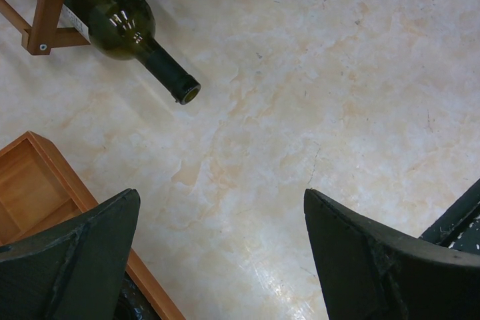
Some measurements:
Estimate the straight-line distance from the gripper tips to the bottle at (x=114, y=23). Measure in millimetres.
Approximately 233mm.
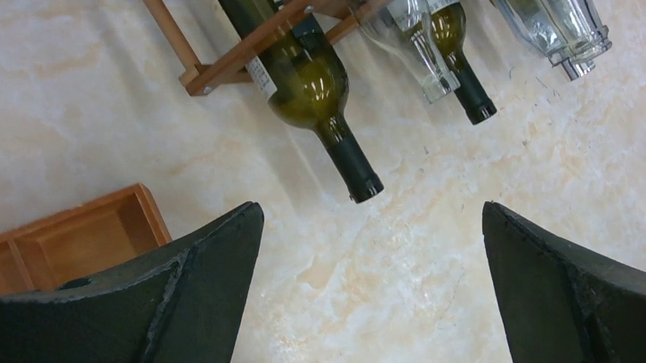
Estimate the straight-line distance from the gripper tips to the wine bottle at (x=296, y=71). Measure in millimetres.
Approximately 194mm.
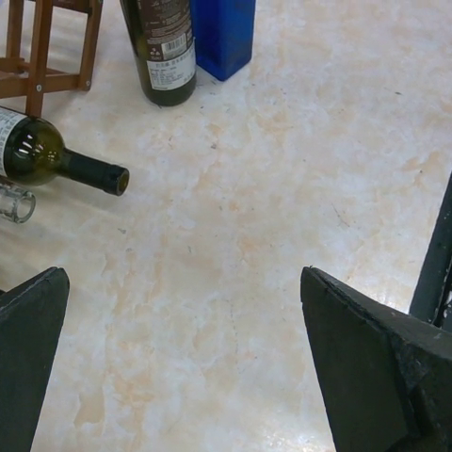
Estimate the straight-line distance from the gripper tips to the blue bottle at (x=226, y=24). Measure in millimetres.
Approximately 421mm.
